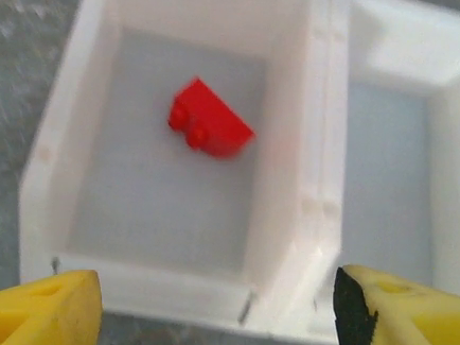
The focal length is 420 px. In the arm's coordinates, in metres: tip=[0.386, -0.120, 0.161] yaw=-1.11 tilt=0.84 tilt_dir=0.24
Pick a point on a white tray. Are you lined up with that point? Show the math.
White tray: pixel (192, 237)
Going straight down, the gripper lands at: (162, 291)
Error right in the image ≈ 0.020 m
Error up in the image ≈ 0.029 m
Image right, in the arm's axes = (cos(yaw), sin(yaw)) = (cos(-1.11), sin(-1.11)) = (0.445, -0.896)
Image up, in the arm's axes = (-sin(yaw), cos(yaw)) = (0.896, 0.445)
Move = error right × image right + error up × image up = 0.020 × (0.445, -0.896) + 0.029 × (0.896, 0.445) = (0.035, -0.005) m
Target = tip + move = (0.386, -0.120) + (0.035, -0.005) = (0.421, -0.125) m
Distance to move = √(0.035² + (-0.005)²) = 0.035 m
Lined up (within 0.02 m)? 0.035 ≥ 0.02, so no
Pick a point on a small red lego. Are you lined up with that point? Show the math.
Small red lego: pixel (215, 131)
Going straight down, the gripper lands at: (162, 291)
Error right in the image ≈ 0.027 m
Error up in the image ≈ 0.082 m
Image right, in the arm's axes = (cos(yaw), sin(yaw)) = (cos(-1.11), sin(-1.11)) = (0.445, -0.896)
Image up, in the arm's axes = (-sin(yaw), cos(yaw)) = (0.896, 0.445)
Move = error right × image right + error up × image up = 0.027 × (0.445, -0.896) + 0.082 × (0.896, 0.445) = (0.085, 0.012) m
Target = tip + move = (0.386, -0.120) + (0.085, 0.012) = (0.471, -0.108) m
Distance to move = √(0.085² + 0.012²) = 0.086 m
Lined up (within 0.02 m)? 0.086 ≥ 0.02, so no
